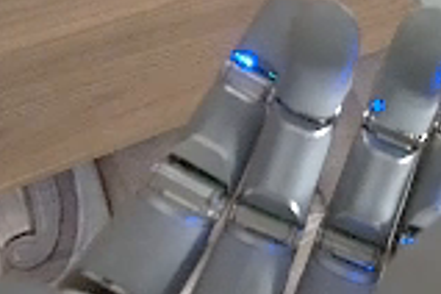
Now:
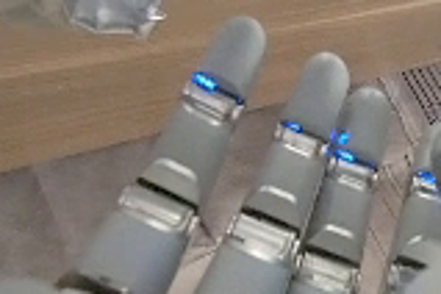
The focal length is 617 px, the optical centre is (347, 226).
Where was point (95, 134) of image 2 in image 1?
[393, 25]
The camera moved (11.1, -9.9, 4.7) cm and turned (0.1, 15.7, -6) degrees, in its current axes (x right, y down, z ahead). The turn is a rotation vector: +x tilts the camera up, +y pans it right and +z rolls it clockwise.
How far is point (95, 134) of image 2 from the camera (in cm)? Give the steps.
In image 1: (393, 25)
Lens distortion: small, but non-square pixels can throw off triangulation
Depth by eye ~ 49.7 cm
